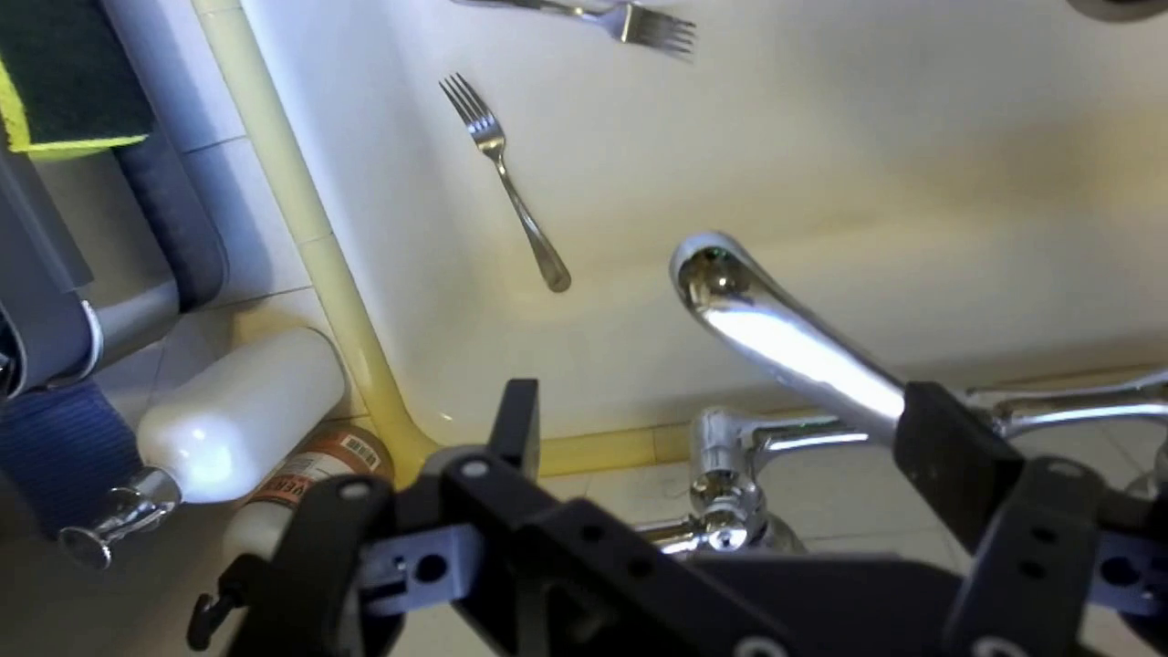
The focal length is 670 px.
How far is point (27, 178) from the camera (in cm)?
34.6
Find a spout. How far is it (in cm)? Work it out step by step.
Pixel: (793, 338)
Endpoints: (764, 366), (810, 312)
Apparent span = sqrt((810 - 764)^2 + (366 - 312)^2) = 71 px
Physical span ≈ 2.4 cm
Distance from the camera = focal length * physical span / apparent span = 670 * 2.4 / 71 = 22.6 cm
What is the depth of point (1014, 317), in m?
0.460
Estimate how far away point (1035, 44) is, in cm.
49.7
